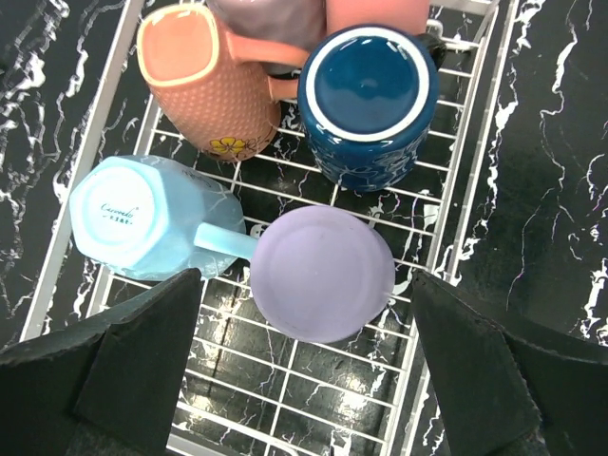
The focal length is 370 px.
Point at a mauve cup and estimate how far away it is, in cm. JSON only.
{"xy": [321, 266], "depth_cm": 16.3}
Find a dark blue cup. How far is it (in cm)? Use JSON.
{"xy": [368, 90], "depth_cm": 21.5}
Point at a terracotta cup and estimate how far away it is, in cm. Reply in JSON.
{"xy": [402, 14], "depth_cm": 23.0}
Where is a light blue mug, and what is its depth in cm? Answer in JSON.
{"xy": [153, 218], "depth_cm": 19.9}
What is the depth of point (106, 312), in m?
0.102
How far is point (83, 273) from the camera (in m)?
0.369
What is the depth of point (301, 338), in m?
0.161
